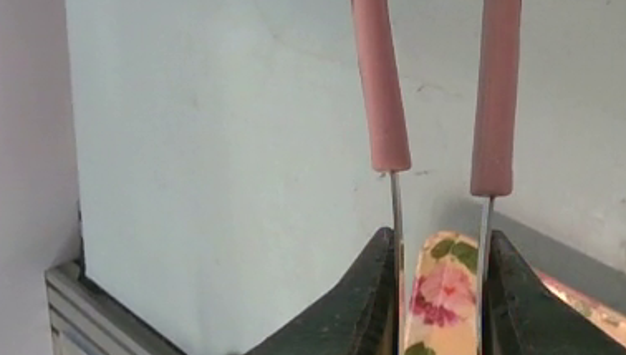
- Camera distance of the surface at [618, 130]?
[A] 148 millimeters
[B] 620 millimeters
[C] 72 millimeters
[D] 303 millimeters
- [D] 303 millimeters
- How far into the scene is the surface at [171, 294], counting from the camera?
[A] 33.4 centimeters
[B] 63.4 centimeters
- [B] 63.4 centimeters
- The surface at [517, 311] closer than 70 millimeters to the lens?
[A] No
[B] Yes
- [A] No
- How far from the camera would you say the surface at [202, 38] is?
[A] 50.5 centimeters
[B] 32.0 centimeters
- [A] 50.5 centimeters
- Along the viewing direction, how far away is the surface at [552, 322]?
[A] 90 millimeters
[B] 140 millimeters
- [A] 90 millimeters
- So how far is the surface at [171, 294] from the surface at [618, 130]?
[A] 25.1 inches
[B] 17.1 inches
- [B] 17.1 inches
